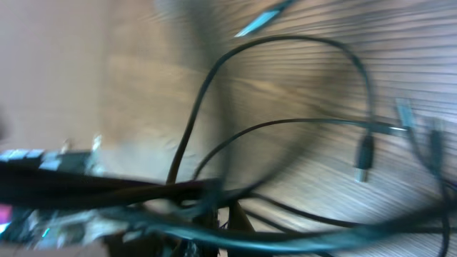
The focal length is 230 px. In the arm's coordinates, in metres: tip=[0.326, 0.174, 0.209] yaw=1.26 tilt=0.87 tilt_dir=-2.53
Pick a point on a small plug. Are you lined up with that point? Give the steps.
Small plug: pixel (364, 161)
Going straight down, the gripper lands at: (364, 167)
Offset right in the image ≈ 0.000 m
Offset up in the image ≈ 0.006 m
Image right, in the arm's axes = (cos(yaw), sin(yaw)) = (cos(1.26), sin(1.26)) = (0.306, 0.952)
Image up, in the arm's axes = (-sin(yaw), cos(yaw)) = (-0.952, 0.306)
Move = offset right × image right + offset up × image up = 0.000 × (0.306, 0.952) + 0.006 × (-0.952, 0.306) = (-0.006, 0.002) m
New position = tip + move = (0.326, 0.174) + (-0.006, 0.002) = (0.320, 0.176) m
Length of the move = √((-0.006)² + 0.002²) = 0.006 m
Lined up (within 0.02 m)? 0.006 < 0.02, so yes
